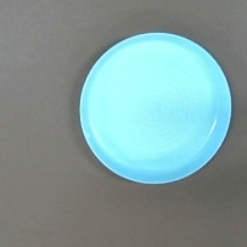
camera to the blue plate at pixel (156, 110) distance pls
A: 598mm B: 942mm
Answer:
A
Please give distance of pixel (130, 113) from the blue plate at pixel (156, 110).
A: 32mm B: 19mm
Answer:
A
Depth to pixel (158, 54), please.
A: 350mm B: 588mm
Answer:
B
